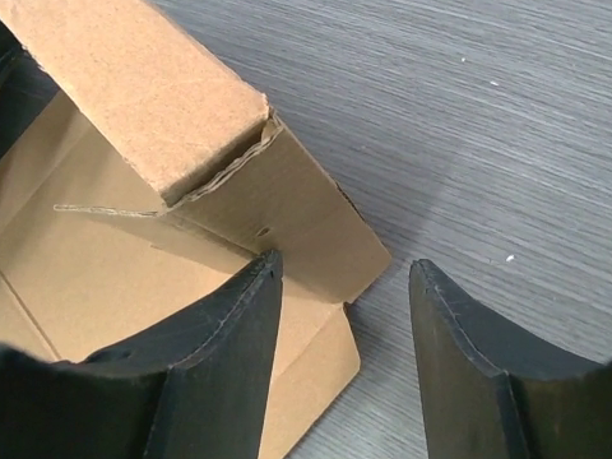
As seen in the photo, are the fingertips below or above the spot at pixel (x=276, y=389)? above
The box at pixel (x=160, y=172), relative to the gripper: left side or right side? left
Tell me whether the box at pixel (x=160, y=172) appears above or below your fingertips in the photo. above
